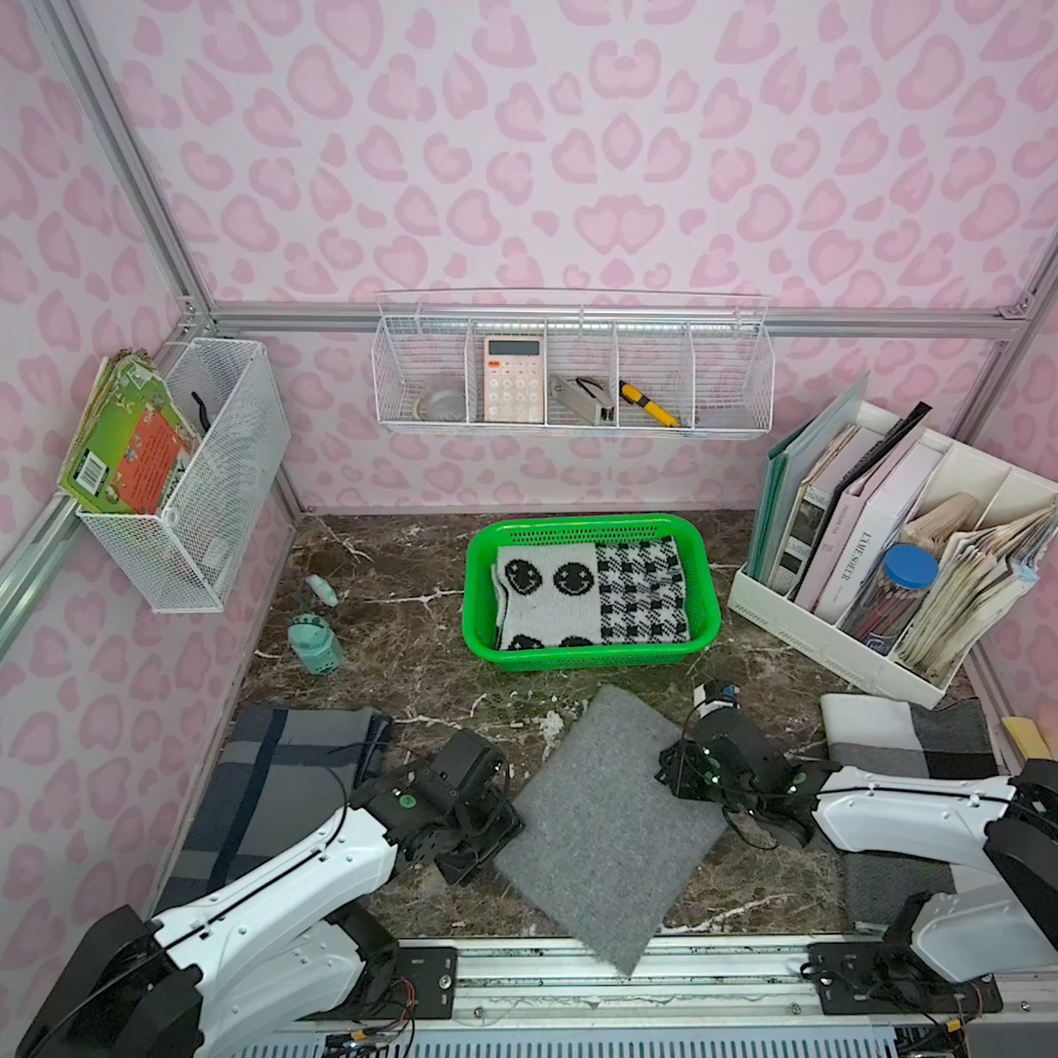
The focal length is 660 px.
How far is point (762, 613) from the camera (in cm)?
104.1
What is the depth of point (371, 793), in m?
0.61
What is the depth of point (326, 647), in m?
0.99
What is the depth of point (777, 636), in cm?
104.7
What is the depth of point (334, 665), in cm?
101.6
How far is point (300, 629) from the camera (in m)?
0.96
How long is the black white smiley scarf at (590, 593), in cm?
29.2
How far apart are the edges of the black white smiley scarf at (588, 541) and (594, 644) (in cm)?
18.4
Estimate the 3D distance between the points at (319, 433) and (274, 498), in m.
0.17
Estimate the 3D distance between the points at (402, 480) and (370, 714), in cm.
47.4
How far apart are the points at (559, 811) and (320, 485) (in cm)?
75.7
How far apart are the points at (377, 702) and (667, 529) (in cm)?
52.6
